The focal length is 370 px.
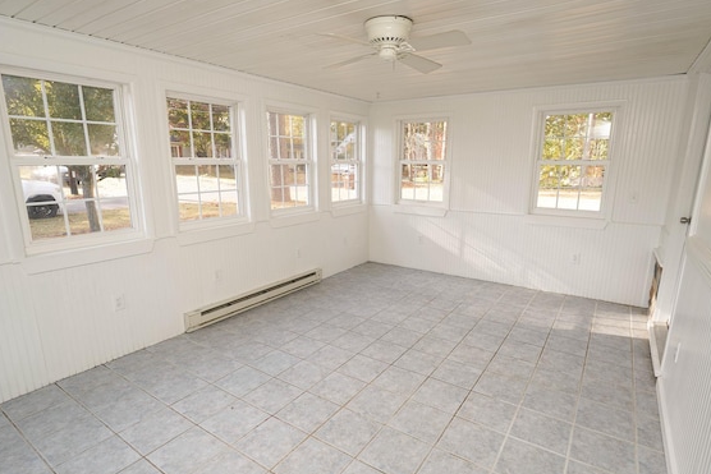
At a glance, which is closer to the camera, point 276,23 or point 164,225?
point 276,23

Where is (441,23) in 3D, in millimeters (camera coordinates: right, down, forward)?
(556, -1359, 2377)

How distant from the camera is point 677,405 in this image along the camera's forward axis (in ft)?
6.56

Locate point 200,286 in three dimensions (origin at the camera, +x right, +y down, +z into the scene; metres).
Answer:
(-1.53, 0.50, 3.73)

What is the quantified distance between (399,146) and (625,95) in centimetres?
284

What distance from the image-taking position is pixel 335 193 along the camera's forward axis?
18.1 feet

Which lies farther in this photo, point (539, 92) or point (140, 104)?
point (539, 92)

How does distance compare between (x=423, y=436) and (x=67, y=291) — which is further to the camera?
(x=67, y=291)

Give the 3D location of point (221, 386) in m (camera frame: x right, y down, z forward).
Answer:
(-0.97, 1.09, 2.73)

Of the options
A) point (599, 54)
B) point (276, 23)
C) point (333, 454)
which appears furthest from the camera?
point (599, 54)

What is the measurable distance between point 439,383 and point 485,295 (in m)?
2.09

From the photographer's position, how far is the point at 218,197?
3927mm

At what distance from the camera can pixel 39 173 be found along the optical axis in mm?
2751

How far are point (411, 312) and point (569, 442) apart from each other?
2073 mm

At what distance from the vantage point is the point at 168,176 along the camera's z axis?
11.1 feet

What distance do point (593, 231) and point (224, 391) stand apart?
425 cm

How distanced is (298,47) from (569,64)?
7.87ft

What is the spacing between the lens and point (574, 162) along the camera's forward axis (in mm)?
4355

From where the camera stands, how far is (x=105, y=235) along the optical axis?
3.11 m

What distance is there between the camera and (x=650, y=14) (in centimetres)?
218

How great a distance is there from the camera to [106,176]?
3079mm

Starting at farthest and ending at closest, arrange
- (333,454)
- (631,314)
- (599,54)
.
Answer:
1. (631,314)
2. (599,54)
3. (333,454)

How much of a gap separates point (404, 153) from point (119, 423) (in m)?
4.68
